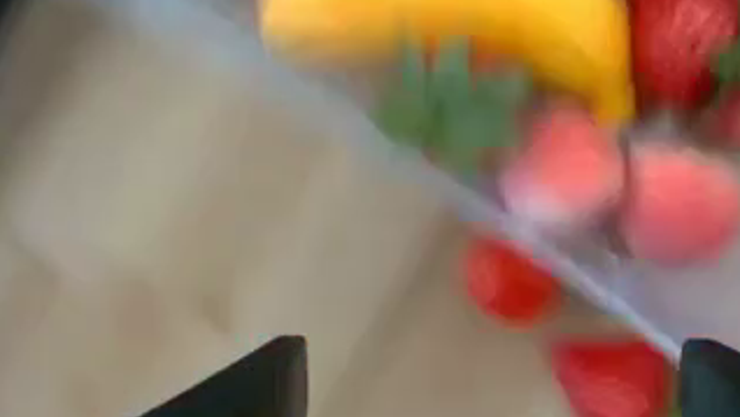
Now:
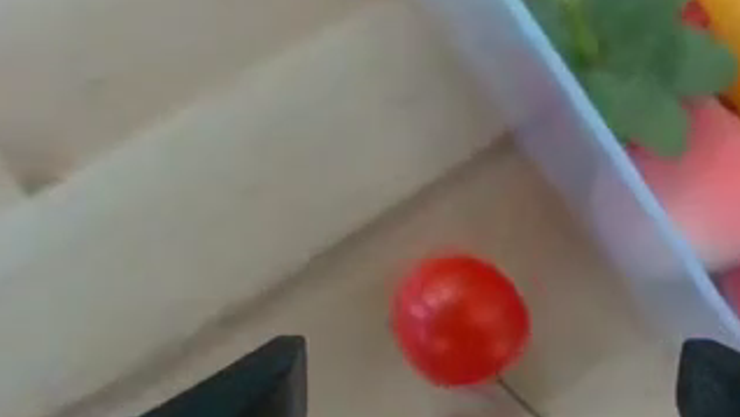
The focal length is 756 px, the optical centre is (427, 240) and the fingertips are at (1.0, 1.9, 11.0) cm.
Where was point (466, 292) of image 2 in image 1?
[513, 271]
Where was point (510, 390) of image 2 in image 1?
[577, 314]
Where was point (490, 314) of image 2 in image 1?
[534, 277]
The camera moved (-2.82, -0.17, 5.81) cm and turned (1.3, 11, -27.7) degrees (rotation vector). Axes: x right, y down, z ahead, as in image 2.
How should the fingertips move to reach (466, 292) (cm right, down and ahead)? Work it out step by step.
Same point in image 1: (513, 271)
Lens distortion: small
With the camera's turn undone = (513, 271) rotated by (-1.3, -11, 27.7) degrees = (345, 289)
Parallax in x = 345 − 466 = -121 px
Pixels from centre = 345 − 427 = -82 px
Depth = (focal length × move right − pixels from centre × move ahead) / parallax = (756 × (-2.82) − (-82) × 5.81) / (-121) = (-2131.92 − (-476.42)) / (-121) = -1655.5 / (-121) = 13.7 cm
Right of the camera = (x − centre x) × depth / focal length = (466 − 427) × 13.7 / 756 = 0.7 cm
Down from the camera = (y − centre y) × depth / focal length = (292 − 240) × 13.7 / 756 = 0.9 cm
Offset = (right, down, depth) − fingertips = (0.7, 0.9, 13.7) − (1.0, 1.9, 11.0) = (-0.3, -1.0, 2.7) cm
Between the fingers? no
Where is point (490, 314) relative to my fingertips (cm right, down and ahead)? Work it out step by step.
Same point in image 1: (534, 277)
Lens distortion: small
With the camera's turn undone = (534, 277) rotated by (-1.3, -11, 27.7) degrees = (360, 304)
Parallax in x = 360 − 490 = -130 px
Pixels from centre = 360 − 427 = -67 px
Depth = (focal length × move right − pixels from centre × move ahead) / parallax = (756 × (-2.82) − (-67) × 5.81) / (-130) = (-2131.92 − (-389.27)) / (-130) = -1742.65 / (-130) = 13.4 cm
Right of the camera = (x − centre x) × depth / focal length = (490 − 427) × 13.4 / 756 = 1.1 cm
Down from the camera = (y − centre y) × depth / focal length = (314 − 240) × 13.4 / 756 = 1.3 cm
Offset = (right, down, depth) − fingertips = (1.1, 1.3, 13.4) − (1.0, 1.9, 11.0) = (0.1, -0.6, 2.4) cm
Between the fingers? no
